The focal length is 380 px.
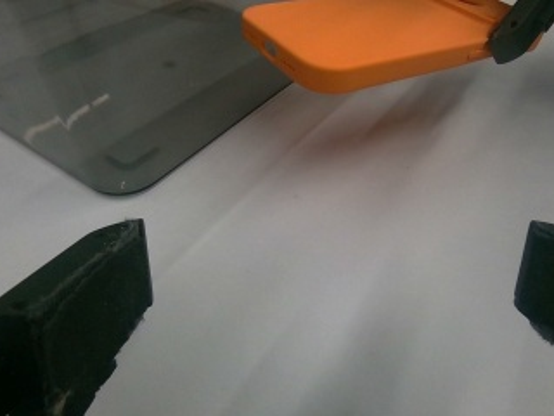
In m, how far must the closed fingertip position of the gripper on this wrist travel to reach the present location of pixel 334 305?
0.060

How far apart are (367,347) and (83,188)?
0.159 m

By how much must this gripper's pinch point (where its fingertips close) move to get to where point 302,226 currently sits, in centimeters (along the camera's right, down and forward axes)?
(-0.4, 0.2, 7.7)

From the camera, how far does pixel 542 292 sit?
0.072m

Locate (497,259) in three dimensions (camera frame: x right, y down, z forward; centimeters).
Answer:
(11.1, 2.6, 18.2)

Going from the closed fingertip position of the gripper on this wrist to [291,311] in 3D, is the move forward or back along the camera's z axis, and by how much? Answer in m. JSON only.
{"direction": "forward", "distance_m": 0.047}

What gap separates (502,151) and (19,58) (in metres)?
0.262

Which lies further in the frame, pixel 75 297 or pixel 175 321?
pixel 175 321

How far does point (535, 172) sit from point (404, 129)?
0.086 m

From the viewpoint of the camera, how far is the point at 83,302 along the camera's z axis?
65mm

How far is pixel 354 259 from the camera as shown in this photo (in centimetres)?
17.8

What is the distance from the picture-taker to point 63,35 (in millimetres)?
133

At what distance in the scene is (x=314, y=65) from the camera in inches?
5.73

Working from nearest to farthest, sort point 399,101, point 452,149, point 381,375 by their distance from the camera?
point 381,375 → point 452,149 → point 399,101

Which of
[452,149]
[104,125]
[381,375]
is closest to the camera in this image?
[381,375]

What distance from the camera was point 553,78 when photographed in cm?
30.7

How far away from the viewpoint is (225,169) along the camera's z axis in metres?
0.213

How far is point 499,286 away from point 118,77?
19.2 cm

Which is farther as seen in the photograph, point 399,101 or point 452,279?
point 399,101

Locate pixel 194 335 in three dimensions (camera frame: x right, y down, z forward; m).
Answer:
(-0.032, 0.050, 0.151)

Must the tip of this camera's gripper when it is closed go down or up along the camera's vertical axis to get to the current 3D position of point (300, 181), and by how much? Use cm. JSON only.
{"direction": "up", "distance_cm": 2.3}

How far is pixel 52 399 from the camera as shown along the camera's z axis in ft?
0.191

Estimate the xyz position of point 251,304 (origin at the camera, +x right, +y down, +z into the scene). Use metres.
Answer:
(-0.010, 0.041, 0.161)

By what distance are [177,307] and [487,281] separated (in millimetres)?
142

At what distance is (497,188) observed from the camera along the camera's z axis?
215 millimetres

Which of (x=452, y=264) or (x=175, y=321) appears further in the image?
(x=452, y=264)

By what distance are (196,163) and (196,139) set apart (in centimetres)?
1.4
